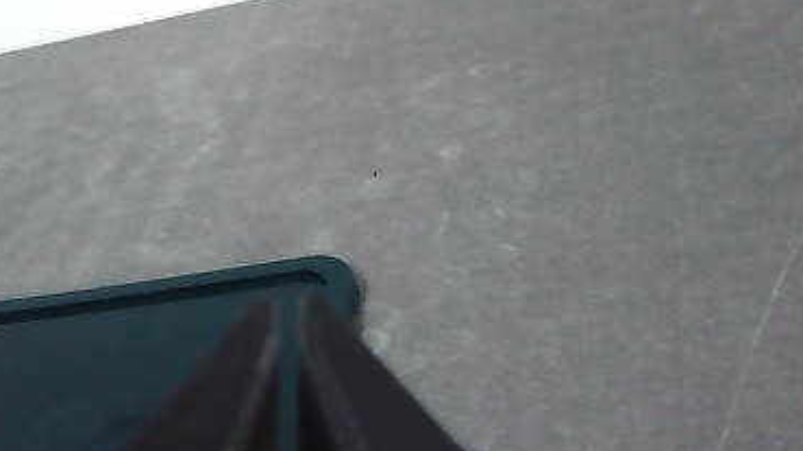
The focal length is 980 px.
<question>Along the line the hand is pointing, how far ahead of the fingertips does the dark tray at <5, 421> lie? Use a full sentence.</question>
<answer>The gripper's remaining advance to be level with the dark tray at <5, 421> is 0.236 metres.</answer>
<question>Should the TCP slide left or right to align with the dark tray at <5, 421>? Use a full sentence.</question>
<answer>With respect to the fingers, the dark tray at <5, 421> is located on the left.</answer>
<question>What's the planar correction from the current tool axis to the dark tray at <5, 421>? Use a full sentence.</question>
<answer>Aligning the claw with the dark tray at <5, 421> in the gripper's own frame takes 0.119 metres left and 0.210 metres down.</answer>
